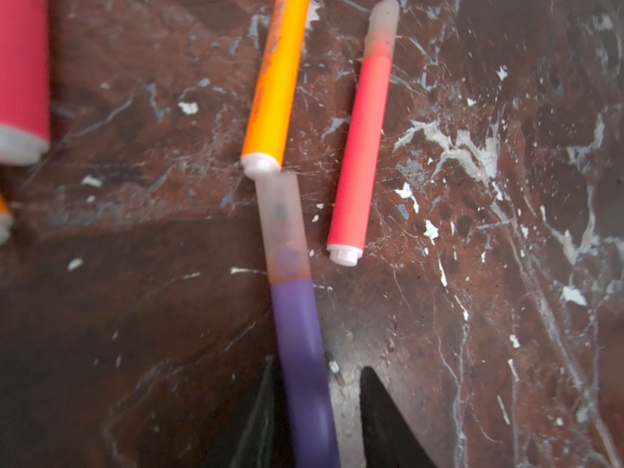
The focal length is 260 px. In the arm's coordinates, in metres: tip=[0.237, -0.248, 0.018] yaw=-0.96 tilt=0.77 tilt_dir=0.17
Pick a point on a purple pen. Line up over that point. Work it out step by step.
Purple pen: pixel (298, 344)
Where the gripper would land: (313, 384)
Offset right in the image: about -0.006 m
Offset up in the image: about 0.013 m
Image right, in the arm's axes = (cos(yaw), sin(yaw)) = (cos(-0.96), sin(-0.96)) = (0.574, -0.819)
Image up, in the arm's axes = (-sin(yaw), cos(yaw)) = (0.819, 0.574)
Move = offset right * image right + offset up * image up = -0.006 * (0.574, -0.819) + 0.013 * (0.819, 0.574) = (0.007, 0.012) m
New position = tip + move = (0.237, -0.248) + (0.007, 0.012) = (0.244, -0.236) m
Distance to move = sqrt(0.007^2 + 0.012^2) = 0.014 m
Lined up to begin with (within 0.02 m)? 0.014 < 0.02, so yes
